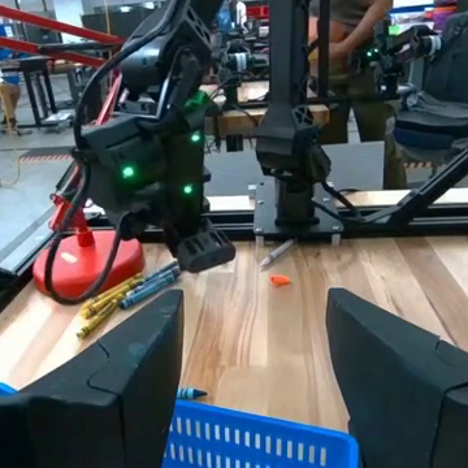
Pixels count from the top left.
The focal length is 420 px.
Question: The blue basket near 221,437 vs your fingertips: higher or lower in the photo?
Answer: lower

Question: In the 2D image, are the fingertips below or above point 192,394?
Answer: above

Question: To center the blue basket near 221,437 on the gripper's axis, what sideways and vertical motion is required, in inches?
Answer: 0.4 to the left and 6.7 down

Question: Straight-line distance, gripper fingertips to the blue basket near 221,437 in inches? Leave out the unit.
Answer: 8.3

